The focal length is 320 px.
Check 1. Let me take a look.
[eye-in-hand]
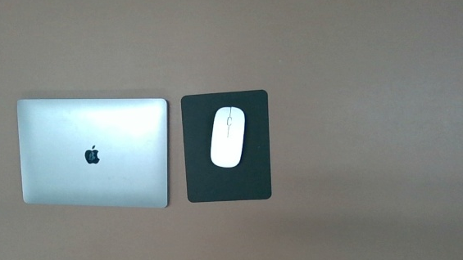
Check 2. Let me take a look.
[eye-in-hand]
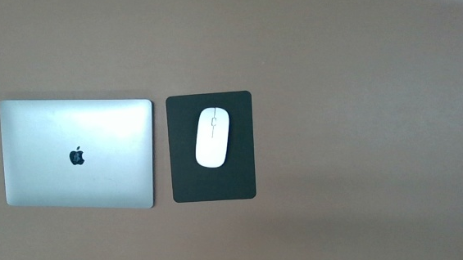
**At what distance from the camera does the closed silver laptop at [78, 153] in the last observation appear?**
62.4 cm

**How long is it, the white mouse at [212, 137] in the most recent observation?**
11.3 cm

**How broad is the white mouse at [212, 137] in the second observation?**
6.3 cm

